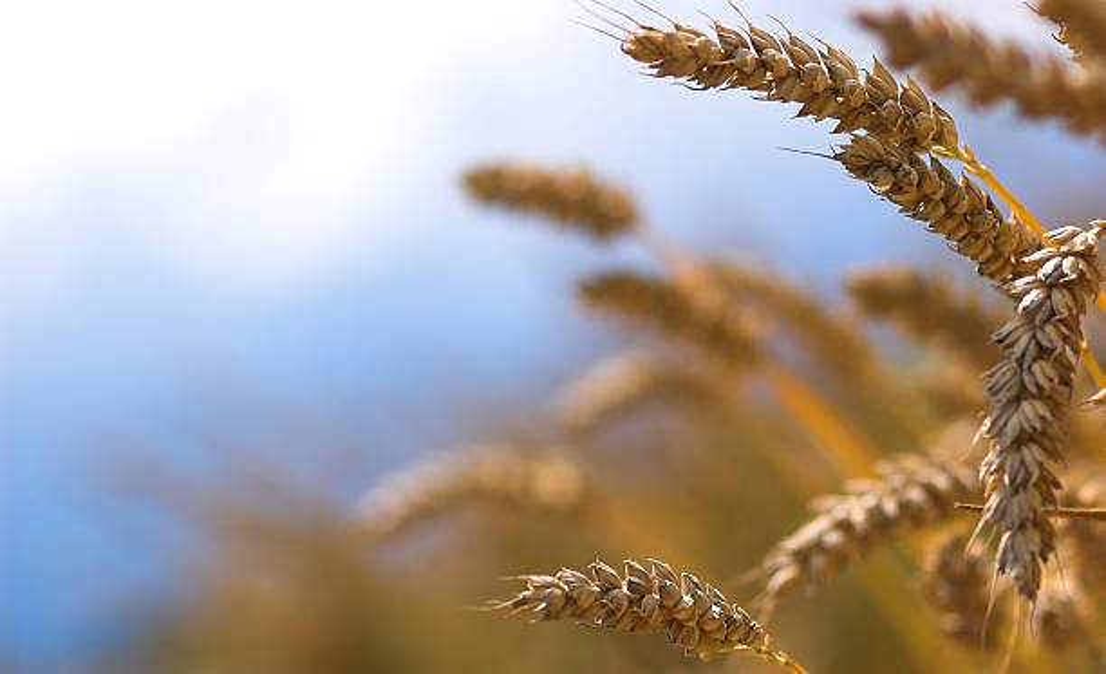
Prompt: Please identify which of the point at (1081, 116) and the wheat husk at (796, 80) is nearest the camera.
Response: The wheat husk at (796, 80)

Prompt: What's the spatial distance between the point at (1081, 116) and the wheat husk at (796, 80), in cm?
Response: 16.2 centimeters

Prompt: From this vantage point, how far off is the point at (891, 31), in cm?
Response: 54.2 centimeters

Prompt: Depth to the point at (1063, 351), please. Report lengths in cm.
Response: 36.1 centimeters

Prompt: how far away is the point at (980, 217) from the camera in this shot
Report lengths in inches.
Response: 15.7 inches

